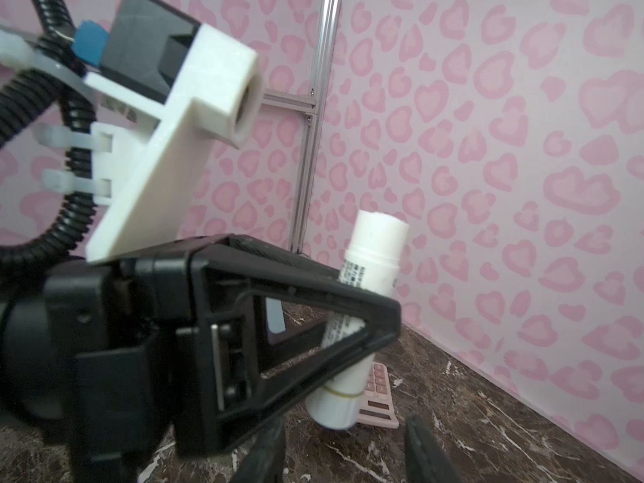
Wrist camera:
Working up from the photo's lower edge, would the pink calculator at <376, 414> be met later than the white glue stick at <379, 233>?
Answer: no
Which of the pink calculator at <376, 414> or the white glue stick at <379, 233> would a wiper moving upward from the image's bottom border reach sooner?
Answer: the pink calculator
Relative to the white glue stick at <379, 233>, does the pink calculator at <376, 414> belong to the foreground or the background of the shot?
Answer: the background
